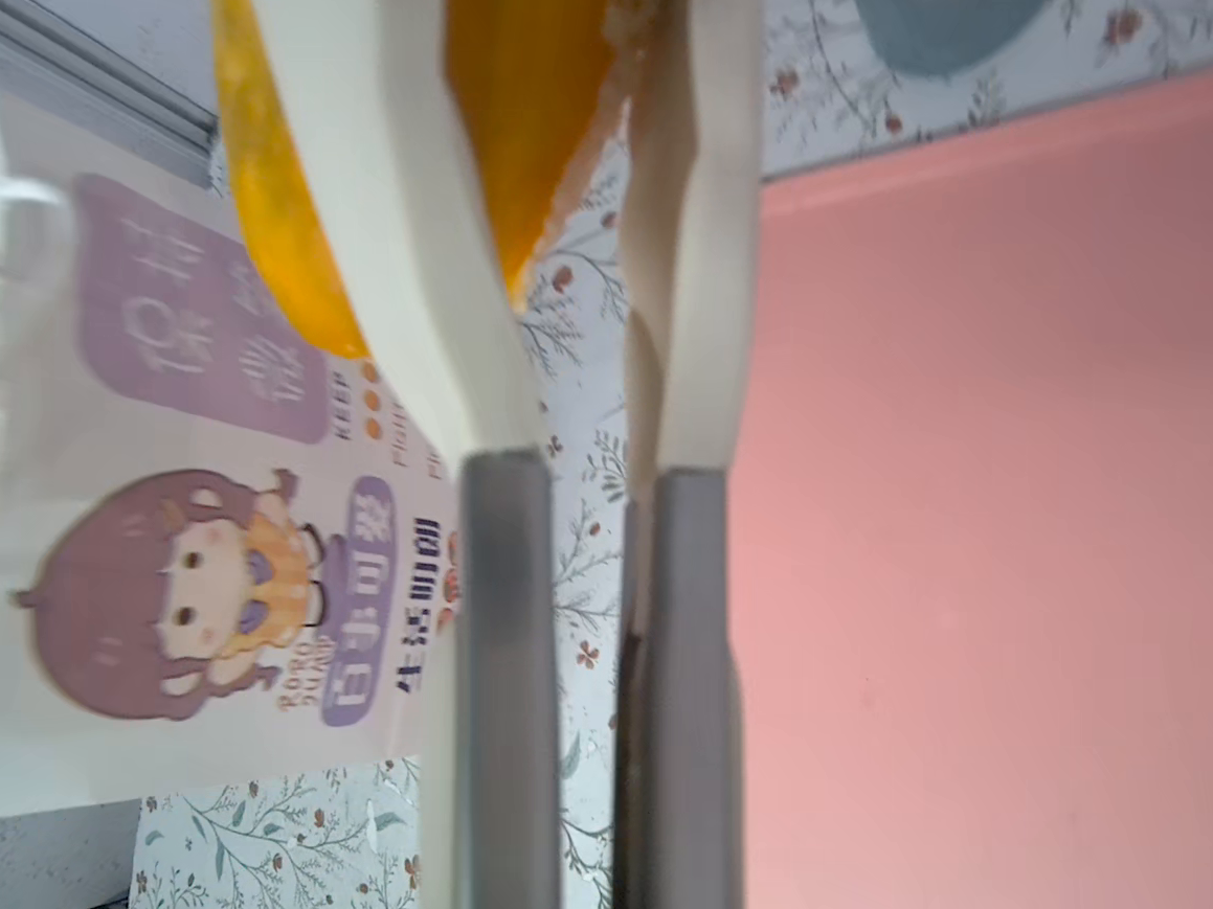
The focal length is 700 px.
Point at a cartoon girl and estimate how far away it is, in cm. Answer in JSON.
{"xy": [175, 586], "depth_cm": 22.3}
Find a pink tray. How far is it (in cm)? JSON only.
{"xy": [1096, 477], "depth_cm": 26.3}
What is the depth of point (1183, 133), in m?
0.260
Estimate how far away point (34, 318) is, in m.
0.197
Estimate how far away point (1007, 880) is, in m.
0.264
